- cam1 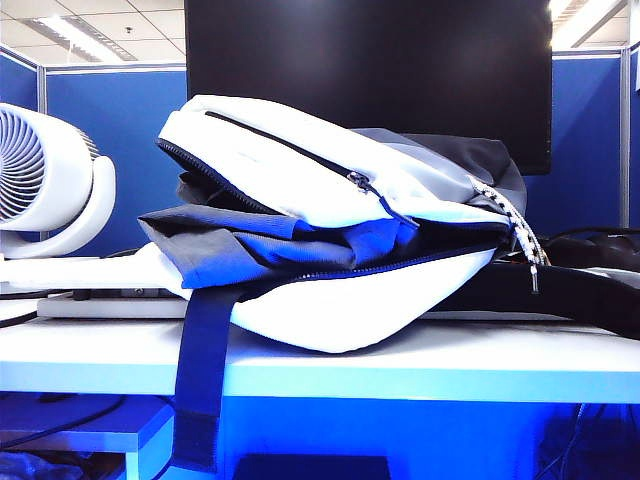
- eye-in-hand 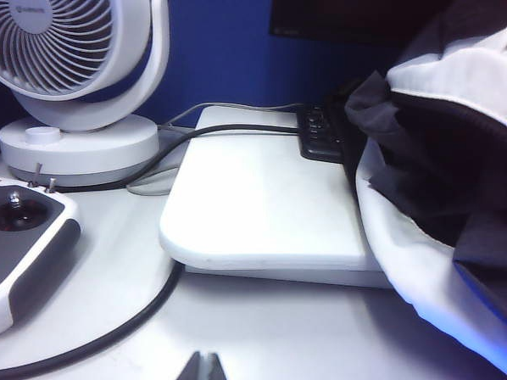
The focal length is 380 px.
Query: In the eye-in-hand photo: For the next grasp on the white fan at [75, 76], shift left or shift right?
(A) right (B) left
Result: (B) left
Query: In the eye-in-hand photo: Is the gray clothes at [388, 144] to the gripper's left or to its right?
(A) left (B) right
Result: (B) right
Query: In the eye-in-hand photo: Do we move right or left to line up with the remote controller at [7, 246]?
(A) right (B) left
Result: (B) left
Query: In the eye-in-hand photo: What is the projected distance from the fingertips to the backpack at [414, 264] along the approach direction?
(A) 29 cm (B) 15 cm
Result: (B) 15 cm
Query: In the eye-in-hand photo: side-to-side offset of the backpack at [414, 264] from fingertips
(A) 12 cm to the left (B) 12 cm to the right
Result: (B) 12 cm to the right
